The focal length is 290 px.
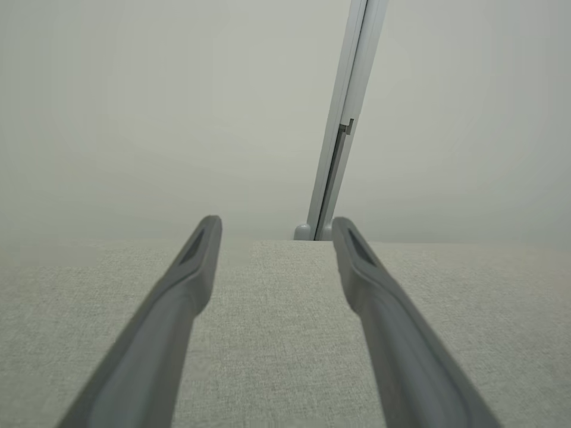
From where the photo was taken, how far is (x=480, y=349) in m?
0.26

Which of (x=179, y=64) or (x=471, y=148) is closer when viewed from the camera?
(x=179, y=64)

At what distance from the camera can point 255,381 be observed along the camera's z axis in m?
0.20

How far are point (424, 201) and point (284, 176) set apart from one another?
37.3cm

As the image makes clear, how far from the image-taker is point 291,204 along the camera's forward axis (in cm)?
68.2

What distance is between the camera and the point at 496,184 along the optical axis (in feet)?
2.46

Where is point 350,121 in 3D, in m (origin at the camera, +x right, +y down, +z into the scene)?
(0.138, -0.198, 0.621)

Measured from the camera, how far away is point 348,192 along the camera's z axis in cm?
69.6

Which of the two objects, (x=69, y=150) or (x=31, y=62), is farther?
(x=69, y=150)

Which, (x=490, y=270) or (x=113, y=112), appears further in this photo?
(x=113, y=112)

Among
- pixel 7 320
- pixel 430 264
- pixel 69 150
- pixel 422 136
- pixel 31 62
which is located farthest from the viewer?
pixel 422 136

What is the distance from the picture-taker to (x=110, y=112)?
1.733 feet

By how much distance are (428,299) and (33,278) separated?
0.40m

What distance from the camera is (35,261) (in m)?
0.29

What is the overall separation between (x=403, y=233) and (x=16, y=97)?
87.9 centimetres

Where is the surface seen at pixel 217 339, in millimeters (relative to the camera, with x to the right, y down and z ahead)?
(-54, 100, 233)

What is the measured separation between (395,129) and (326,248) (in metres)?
0.39

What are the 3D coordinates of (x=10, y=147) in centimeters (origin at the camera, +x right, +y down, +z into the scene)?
(-51.5, -12.5, 52.1)

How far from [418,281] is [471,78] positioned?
0.52 m

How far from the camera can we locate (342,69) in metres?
0.57

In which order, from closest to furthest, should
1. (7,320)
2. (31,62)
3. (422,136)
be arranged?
1. (7,320)
2. (31,62)
3. (422,136)

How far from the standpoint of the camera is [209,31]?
1.638 ft

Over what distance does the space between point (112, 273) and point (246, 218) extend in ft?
1.30
